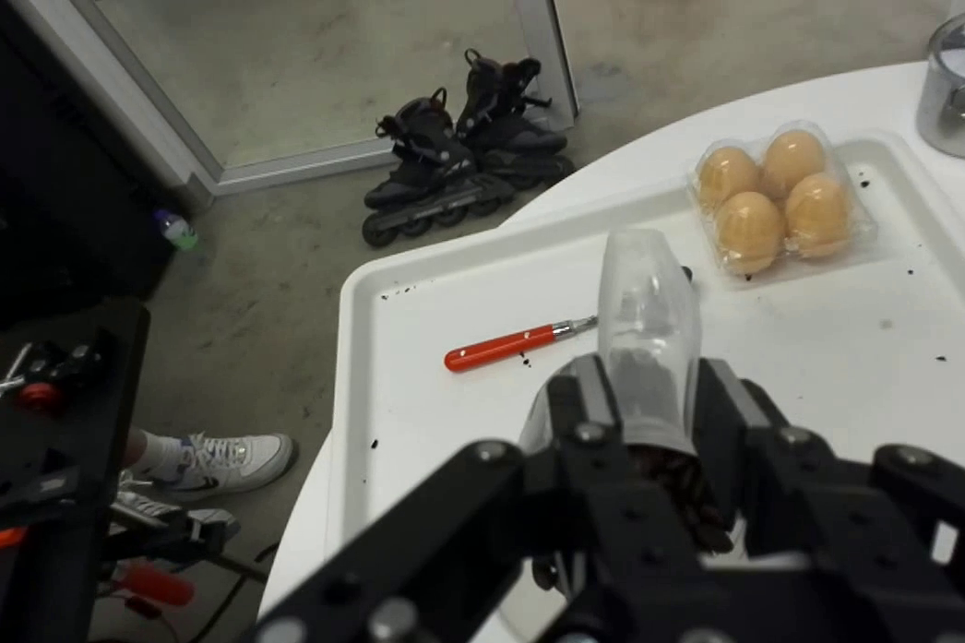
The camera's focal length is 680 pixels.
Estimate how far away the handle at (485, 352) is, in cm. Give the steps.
Actual size ≈ 8.4 cm
Endpoints: (445, 364), (553, 334)
Apparent size = sqrt((553 - 445)^2 + (364 - 334)^2) = 112 px
Distance from the camera = focal length * actual size / apparent size = 680 * 8.4 / 112 = 51.0 cm
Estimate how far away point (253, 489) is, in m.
1.412
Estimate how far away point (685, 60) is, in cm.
190.7
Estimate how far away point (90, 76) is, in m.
1.816
